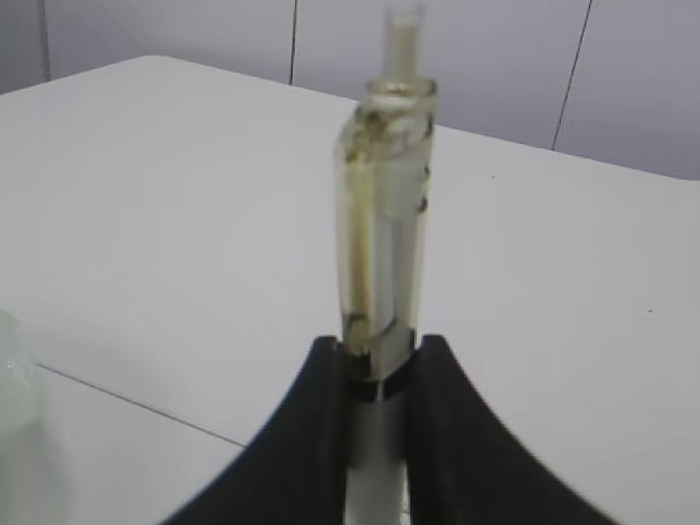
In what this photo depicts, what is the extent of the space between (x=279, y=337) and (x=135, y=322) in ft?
0.30

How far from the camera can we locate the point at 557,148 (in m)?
0.89

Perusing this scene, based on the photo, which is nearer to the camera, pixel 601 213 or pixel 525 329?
pixel 525 329

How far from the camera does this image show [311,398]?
0.09 meters

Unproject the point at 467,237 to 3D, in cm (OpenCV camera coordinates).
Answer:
(10.5, -2.2, 57.4)

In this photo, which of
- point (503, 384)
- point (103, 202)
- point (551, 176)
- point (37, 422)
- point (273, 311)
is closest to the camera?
point (37, 422)

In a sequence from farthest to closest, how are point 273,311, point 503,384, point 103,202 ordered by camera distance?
point 103,202, point 273,311, point 503,384

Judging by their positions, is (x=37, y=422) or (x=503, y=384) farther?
(x=503, y=384)

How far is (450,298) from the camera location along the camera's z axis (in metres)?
0.49

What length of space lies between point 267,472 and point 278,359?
339 millimetres

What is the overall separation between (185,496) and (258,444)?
0.856 feet

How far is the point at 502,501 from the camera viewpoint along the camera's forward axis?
0.230ft

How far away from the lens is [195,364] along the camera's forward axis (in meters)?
0.40

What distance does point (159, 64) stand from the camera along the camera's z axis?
956 millimetres

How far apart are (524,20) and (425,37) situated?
0.13 m

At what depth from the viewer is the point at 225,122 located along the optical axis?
77.0cm

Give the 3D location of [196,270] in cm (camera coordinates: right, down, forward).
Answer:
(-11.3, 0.5, 48.9)

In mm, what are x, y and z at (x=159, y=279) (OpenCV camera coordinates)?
(-136, 12, 475)

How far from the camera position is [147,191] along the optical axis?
596mm

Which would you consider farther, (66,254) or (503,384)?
(66,254)

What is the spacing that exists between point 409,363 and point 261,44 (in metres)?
0.93

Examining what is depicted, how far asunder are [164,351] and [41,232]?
7.24 inches

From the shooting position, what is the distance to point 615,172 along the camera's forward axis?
0.74m
